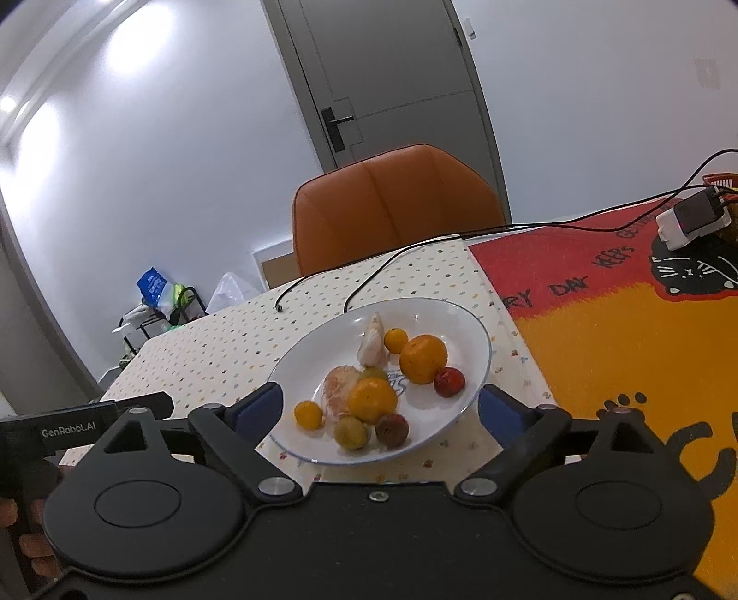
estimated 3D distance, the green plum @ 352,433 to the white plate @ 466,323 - 14.0 cm.
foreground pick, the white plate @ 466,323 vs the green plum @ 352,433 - The green plum.
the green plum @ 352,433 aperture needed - 2.9 cm.
